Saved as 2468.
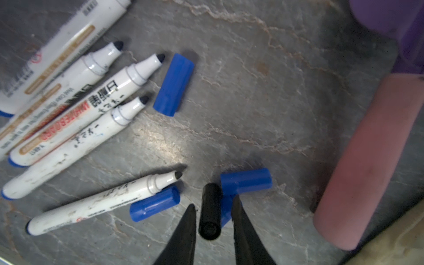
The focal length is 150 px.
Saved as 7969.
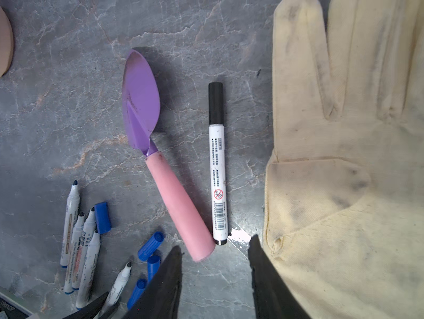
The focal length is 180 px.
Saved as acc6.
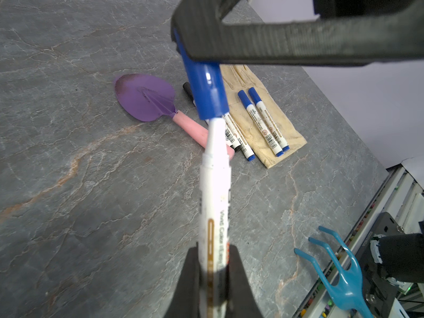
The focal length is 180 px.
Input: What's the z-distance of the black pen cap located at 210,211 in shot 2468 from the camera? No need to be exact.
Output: Around 9 centimeters.
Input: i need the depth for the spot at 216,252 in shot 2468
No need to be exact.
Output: About 13 centimeters from the camera.
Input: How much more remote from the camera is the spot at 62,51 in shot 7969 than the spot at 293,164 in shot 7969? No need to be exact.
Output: I'd say 10 centimeters.
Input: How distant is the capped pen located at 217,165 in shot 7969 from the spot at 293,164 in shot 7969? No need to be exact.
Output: approx 6 centimeters
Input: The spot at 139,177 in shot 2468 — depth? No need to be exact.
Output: Its depth is about 11 centimeters.
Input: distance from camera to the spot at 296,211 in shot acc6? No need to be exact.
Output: Depth: 29 centimeters.
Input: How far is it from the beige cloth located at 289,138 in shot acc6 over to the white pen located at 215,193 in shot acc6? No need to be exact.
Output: Looks like 33 centimeters.
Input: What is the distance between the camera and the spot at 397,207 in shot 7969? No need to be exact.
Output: About 12 centimeters from the camera.
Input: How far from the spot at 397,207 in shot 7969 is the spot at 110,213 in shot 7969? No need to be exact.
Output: Just about 28 centimeters.
